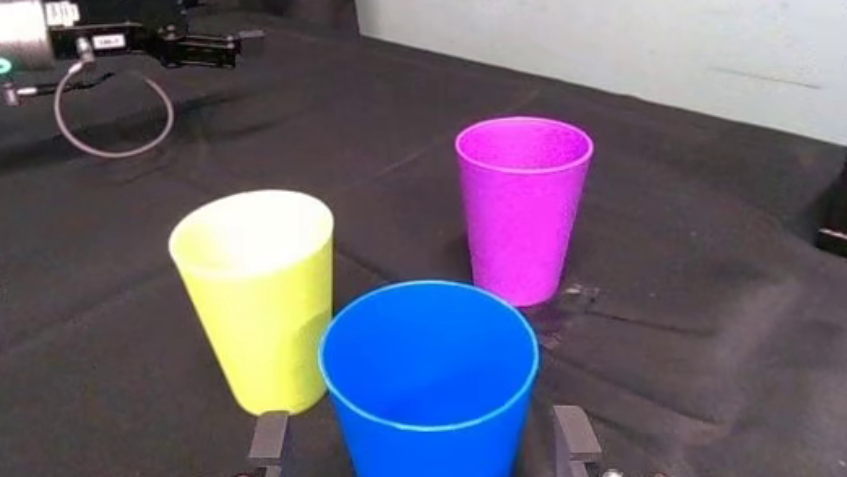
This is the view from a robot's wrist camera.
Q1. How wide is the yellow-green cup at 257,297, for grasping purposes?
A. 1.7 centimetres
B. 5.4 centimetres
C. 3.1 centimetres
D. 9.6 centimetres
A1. B

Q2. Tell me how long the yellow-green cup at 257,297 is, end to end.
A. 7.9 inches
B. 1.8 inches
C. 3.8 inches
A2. C

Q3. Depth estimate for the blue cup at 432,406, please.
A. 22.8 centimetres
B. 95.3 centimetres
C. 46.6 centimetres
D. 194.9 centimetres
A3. A

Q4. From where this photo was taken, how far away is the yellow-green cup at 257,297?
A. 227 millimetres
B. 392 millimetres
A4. A

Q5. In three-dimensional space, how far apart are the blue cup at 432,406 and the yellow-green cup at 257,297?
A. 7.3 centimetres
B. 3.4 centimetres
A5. A

